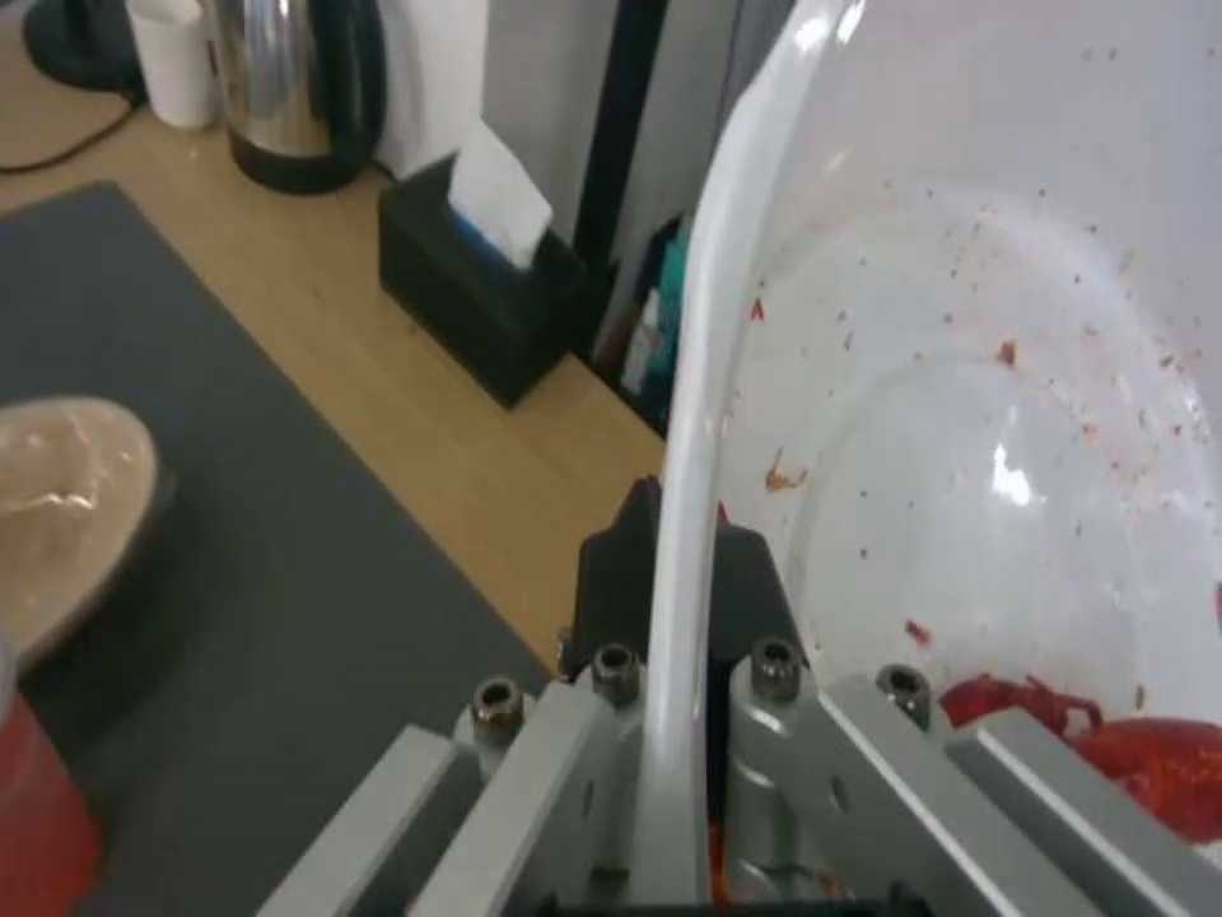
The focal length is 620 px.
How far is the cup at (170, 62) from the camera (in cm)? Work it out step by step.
Physical size ~ 7.4 cm
Edges: (141, 67), (208, 57)
Size in the image = sqrt((208 - 141)**2 + (67 - 57)**2) = 68 px
Distance from the camera = focal length * physical size / size in the image = 620 * 7.4 / 68 = 67.5 cm
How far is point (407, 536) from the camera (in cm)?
56.8
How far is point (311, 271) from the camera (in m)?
0.70
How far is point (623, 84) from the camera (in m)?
0.72
